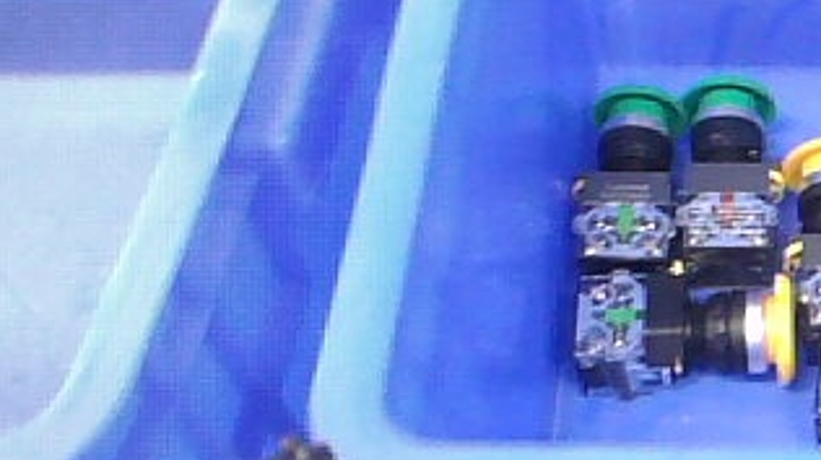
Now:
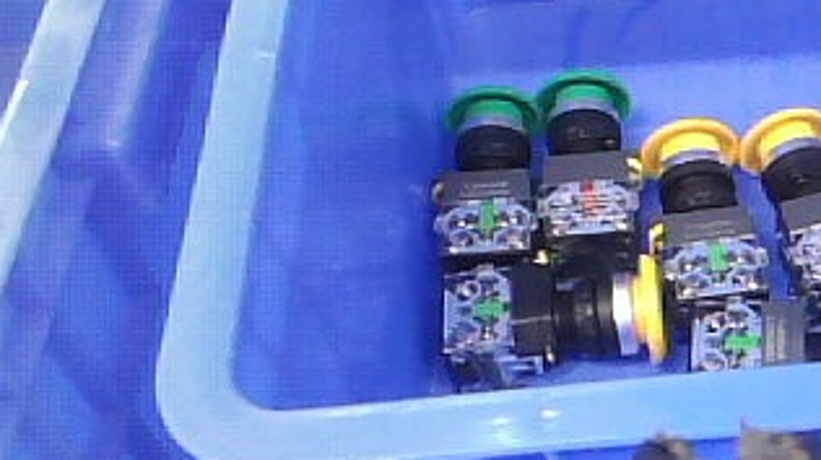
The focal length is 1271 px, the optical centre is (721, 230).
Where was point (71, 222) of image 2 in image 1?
[234, 217]
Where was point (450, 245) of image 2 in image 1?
[588, 247]
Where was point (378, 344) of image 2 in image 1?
[512, 340]
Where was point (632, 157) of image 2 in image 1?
[774, 169]
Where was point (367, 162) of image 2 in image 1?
[516, 166]
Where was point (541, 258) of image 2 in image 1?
[677, 268]
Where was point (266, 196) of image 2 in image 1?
[424, 214]
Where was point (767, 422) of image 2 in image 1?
out of view
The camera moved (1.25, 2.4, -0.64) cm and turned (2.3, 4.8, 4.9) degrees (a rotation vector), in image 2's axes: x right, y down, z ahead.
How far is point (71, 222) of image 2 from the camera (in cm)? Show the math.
Match in image 1: (234, 217)
Lens distortion: small
Without the rotation = (234, 217) rotated by (-2.3, -4.8, -4.9) degrees = (110, 316)
Disparity in y = 316 - 222 = 94 px
Pixels from centre = 316 - 230 = 86 px
Depth = (focal length * move down - pixels from centre * move ahead) / disparity = (1271 * 2.4 - 86 * (-0.64)) / 94 = (3050.4 - (-55.04)) / 94 = 3105.44 / 94 = 33.0 cm
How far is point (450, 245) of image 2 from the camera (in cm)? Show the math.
Match in image 1: (588, 247)
Lens distortion: small
Without the rotation = (588, 247) rotated by (-2.3, -4.8, -4.9) degrees = (483, 315)
Disparity in y = 315 - 245 = 70 px
Pixels from centre = 315 - 230 = 85 px
Depth = (focal length * move down - pixels from centre * move ahead) / disparity = (1271 * 2.4 - 85 * (-0.64)) / 70 = (3050.4 - (-54.4)) / 70 = 3104.8 / 70 = 44.4 cm
